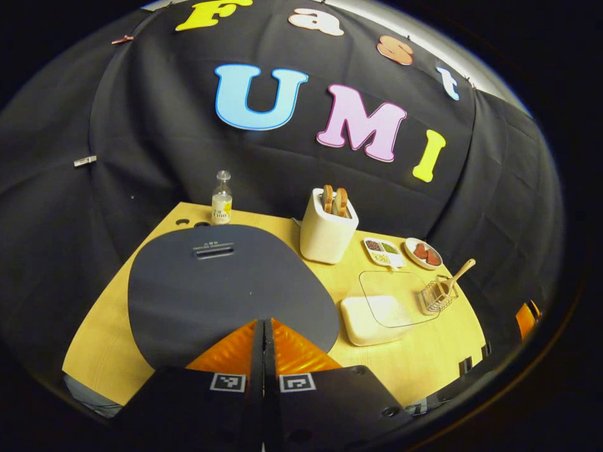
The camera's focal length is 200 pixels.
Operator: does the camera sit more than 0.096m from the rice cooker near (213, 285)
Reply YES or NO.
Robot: YES
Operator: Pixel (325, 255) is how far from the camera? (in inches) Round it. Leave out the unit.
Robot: 22
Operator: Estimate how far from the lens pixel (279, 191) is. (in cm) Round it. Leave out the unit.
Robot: 75
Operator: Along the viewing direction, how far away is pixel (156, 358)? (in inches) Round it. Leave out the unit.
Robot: 4
